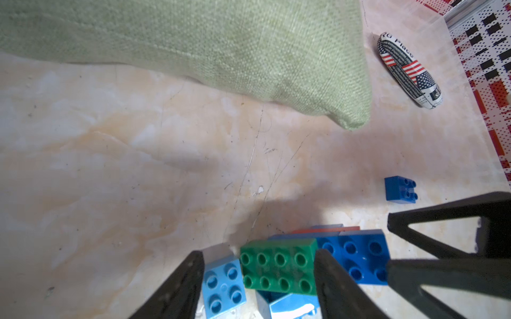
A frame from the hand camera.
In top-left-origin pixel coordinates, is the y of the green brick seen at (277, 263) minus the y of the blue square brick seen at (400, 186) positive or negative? positive
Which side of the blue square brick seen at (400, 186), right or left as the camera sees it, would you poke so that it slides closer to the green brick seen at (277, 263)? right
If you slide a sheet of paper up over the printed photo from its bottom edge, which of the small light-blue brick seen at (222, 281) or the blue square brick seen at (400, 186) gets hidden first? the small light-blue brick
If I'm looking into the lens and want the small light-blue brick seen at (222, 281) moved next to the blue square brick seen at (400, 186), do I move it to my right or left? left
